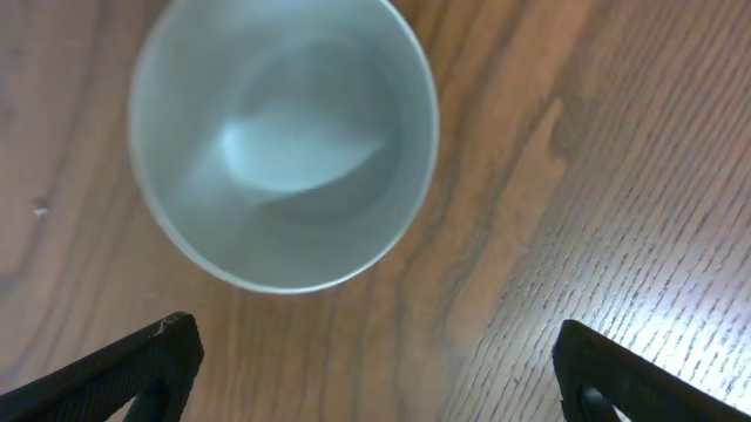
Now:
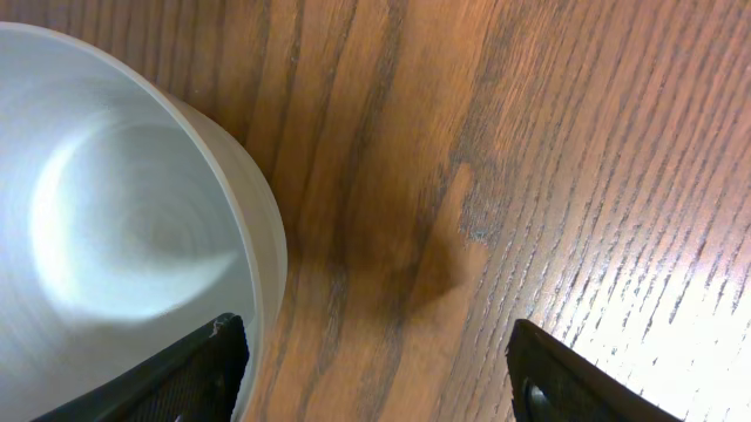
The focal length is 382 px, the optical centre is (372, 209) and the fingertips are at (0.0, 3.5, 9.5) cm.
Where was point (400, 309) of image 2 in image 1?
[493, 203]
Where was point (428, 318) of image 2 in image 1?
[513, 211]
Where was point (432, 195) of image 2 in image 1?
[532, 119]
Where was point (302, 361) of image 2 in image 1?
[408, 239]
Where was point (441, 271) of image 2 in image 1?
[529, 176]
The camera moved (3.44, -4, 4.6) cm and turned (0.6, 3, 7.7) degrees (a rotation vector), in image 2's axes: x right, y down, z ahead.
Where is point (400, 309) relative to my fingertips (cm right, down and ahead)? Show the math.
Match in image 1: (493, 203)
Lens distortion: small
Without the rotation = (493, 203) rotated by (-0.6, -3, -7.7) degrees = (470, 192)
Parallax in y = 192 − 309 = -117 px
Pixels from centre = 192 − 209 = -17 px
Depth = (focal length × move down − pixels from centre × move ahead) / parallax = (382 × (-4) − (-17) × 4.6) / (-117) = (-1528 − (-78.2)) / (-117) = -1449.8 / (-117) = 12.4 cm
Right of the camera = (x − centre x) × depth / focal length = (400 − 372) × 12.4 / 382 = 0.9 cm
Down from the camera = (y − centre y) × depth / focal length = (309 − 209) × 12.4 / 382 = 3.2 cm
From the fingertips = (right, down, depth) − fingertips = (0.9, 3.2, 12.4) − (0.0, 3.5, 9.5) = (0.9, -0.3, 2.9) cm
Would the fingertips close on that exact spot? no
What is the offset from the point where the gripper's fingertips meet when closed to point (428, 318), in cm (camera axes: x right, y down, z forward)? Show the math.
Match in image 1: (513, 211)
Lens distortion: small
Without the rotation = (513, 211) rotated by (-0.6, -3, -7.7) degrees = (490, 198)
Parallax in y = 198 − 318 = -120 px
Pixels from centre = 198 − 209 = -11 px
Depth = (focal length × move down − pixels from centre × move ahead) / parallax = (382 × (-4) − (-11) × 4.6) / (-120) = (-1528 − (-50.6)) / (-120) = -1477.4 / (-120) = 12.3 cm
Right of the camera = (x − centre x) × depth / focal length = (428 − 372) × 12.3 / 382 = 1.8 cm
Down from the camera = (y − centre y) × depth / focal length = (318 − 209) × 12.3 / 382 = 3.5 cm
From the fingertips = (right, down, depth) − fingertips = (1.8, 3.5, 12.3) − (0.0, 3.5, 9.5) = (1.8, 0.0, 2.8) cm
Would the fingertips close on that exact spot? no
